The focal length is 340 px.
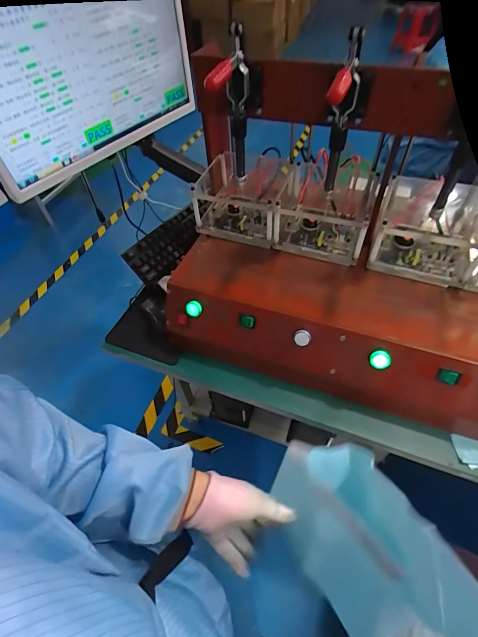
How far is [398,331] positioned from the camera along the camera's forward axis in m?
0.527

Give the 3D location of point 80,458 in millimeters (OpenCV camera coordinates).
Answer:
(-162, 143, 345)

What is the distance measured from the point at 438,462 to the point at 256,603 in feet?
2.832

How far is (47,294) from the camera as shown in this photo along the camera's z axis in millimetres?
2030

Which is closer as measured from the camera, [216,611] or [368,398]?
[216,611]

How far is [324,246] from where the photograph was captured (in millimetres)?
604

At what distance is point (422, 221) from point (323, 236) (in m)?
0.168

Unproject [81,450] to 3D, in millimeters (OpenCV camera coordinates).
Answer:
(-165, 138, 354)

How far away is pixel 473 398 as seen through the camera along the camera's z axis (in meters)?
0.507

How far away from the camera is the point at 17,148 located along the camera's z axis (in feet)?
1.721

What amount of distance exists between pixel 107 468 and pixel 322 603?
101.9 cm

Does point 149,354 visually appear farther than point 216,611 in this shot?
Yes

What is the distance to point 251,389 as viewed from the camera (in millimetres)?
670

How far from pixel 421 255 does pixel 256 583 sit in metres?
1.115

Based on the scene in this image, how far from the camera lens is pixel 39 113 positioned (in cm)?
51.7

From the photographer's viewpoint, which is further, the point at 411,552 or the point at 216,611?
the point at 216,611

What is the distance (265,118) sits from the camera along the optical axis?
53.4cm

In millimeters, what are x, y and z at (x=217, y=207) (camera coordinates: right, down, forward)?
(-42, -218, 661)

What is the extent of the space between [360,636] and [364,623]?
0.58 inches

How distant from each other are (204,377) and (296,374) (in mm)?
196

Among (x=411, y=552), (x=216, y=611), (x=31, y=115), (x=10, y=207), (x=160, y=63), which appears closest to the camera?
(x=411, y=552)

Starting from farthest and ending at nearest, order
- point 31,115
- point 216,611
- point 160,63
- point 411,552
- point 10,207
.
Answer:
1. point 10,207
2. point 160,63
3. point 31,115
4. point 216,611
5. point 411,552

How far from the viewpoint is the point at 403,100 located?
0.439 m
